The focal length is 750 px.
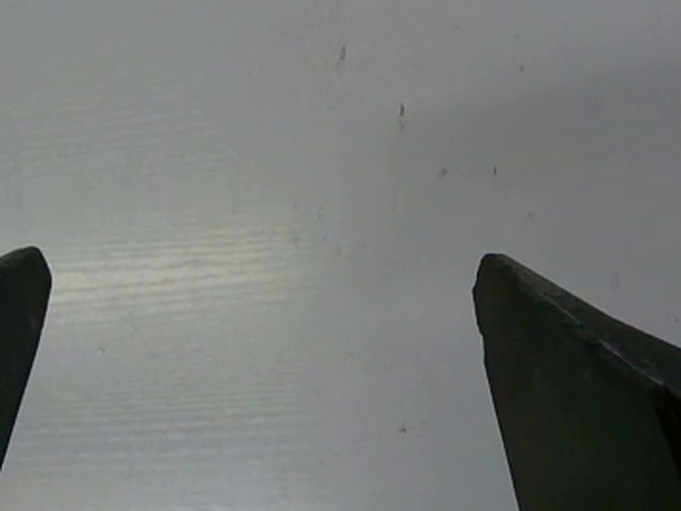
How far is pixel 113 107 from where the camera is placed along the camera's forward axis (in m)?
0.33

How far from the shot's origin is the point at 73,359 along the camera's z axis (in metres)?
0.32

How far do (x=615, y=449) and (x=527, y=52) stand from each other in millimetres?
234

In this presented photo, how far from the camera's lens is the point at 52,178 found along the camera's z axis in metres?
0.33

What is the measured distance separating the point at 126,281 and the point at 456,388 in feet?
0.47

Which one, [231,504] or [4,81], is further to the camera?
[4,81]

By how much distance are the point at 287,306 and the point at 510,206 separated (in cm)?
9.6

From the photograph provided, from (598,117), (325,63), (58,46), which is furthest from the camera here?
(58,46)

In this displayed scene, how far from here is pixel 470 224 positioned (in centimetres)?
29.5

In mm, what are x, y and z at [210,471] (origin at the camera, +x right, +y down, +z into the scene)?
(-52, 85, 304)

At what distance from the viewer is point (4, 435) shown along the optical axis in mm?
130

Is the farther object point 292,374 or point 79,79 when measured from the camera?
point 79,79

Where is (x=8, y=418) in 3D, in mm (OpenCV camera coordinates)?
(-59, 29, 131)

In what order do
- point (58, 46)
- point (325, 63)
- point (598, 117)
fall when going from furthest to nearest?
point (58, 46) > point (325, 63) > point (598, 117)

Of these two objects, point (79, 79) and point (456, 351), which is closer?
point (456, 351)

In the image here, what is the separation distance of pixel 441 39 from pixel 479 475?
16.9cm

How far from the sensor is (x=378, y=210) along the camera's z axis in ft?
0.99

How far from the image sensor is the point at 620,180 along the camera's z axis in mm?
287

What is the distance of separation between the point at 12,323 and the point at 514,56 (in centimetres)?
22.9

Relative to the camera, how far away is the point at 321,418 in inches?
11.77

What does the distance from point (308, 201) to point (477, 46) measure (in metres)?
0.09

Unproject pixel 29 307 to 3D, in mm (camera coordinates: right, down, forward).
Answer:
(-59, 10, 140)

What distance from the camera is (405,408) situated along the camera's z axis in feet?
0.96
